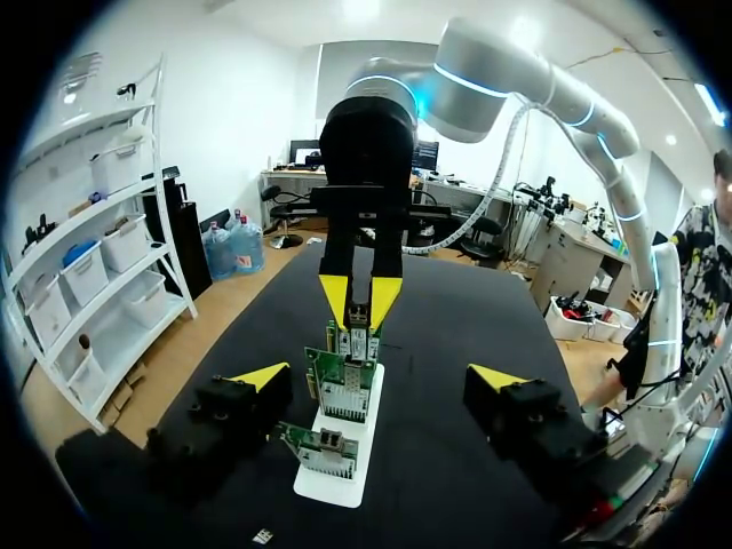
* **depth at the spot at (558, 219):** 1.63 m.
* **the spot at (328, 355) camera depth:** 0.20 m.
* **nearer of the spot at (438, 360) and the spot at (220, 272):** The spot at (438, 360).
